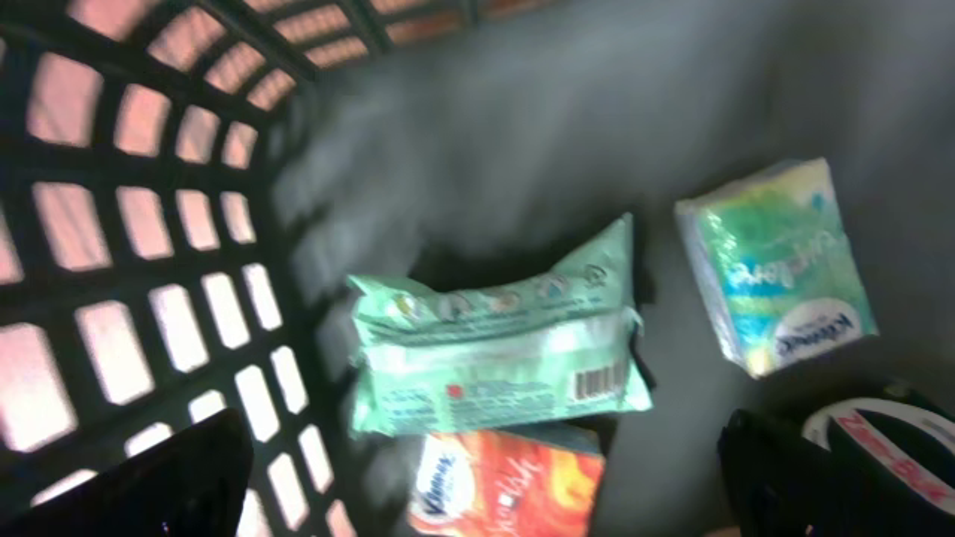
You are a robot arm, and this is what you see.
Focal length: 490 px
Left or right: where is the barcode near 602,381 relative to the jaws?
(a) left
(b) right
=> b
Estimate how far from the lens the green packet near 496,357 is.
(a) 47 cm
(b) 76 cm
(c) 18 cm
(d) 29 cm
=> c
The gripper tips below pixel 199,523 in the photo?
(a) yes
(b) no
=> b
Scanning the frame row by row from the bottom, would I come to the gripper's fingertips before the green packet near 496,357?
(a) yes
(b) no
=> a
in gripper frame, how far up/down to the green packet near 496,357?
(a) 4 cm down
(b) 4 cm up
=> a
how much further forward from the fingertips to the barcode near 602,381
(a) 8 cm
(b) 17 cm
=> a
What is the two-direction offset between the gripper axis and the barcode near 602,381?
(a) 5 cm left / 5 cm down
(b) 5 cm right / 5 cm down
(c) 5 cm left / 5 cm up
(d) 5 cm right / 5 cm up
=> b
